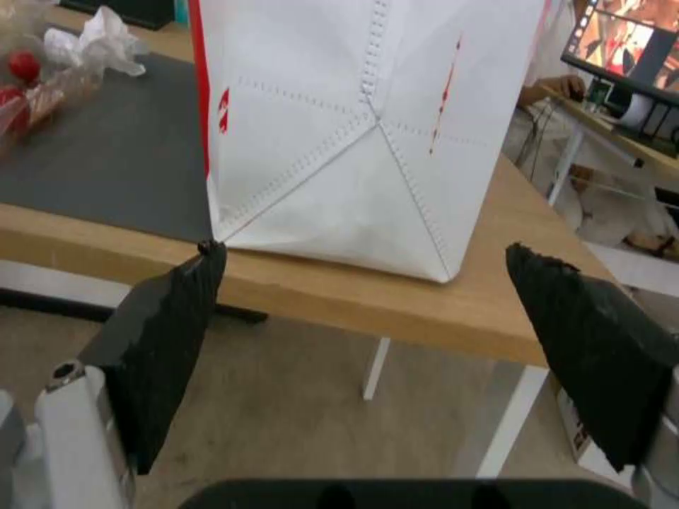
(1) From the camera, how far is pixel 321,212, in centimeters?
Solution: 24.9 cm
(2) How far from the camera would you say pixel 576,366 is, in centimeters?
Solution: 9.4 cm
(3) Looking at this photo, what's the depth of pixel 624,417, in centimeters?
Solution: 8.0 cm
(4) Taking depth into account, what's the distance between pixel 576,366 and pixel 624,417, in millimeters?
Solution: 15 mm
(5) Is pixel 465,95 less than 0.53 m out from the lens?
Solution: yes
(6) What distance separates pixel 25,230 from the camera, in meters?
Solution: 0.234 m
